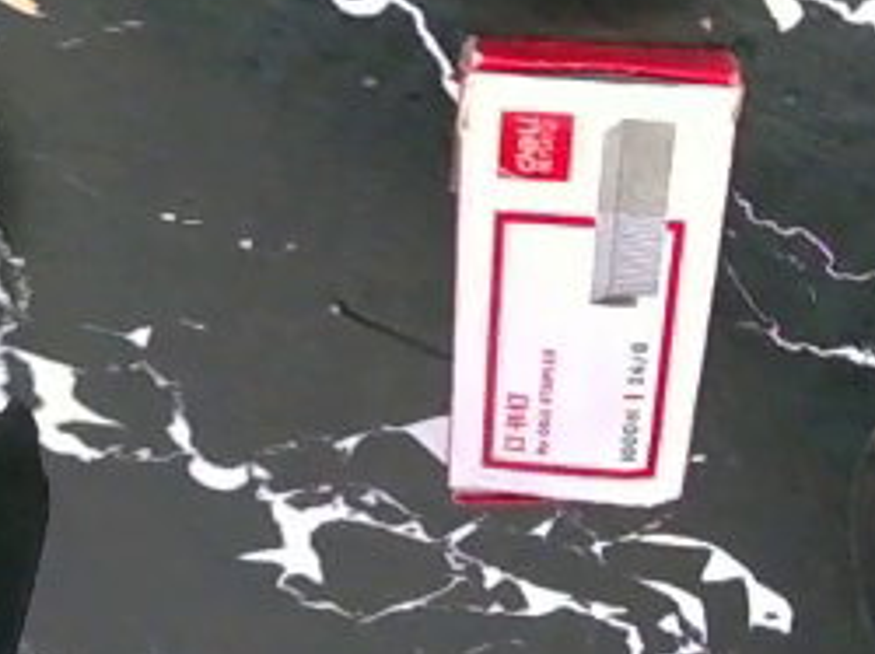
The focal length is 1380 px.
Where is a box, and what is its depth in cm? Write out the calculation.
Location: (596, 148)
Edges: (456, 267), (711, 278)
Span in pixels = sqrt((711 - 456)**2 + (278 - 267)**2) = 255 px
Physical span ~ 3.6 cm
Distance from the camera = focal length * physical span / span in pixels = 1380 * 3.6 / 255 = 19.5 cm
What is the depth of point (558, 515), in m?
0.235
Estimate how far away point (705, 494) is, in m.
0.231
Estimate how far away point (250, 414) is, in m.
0.228
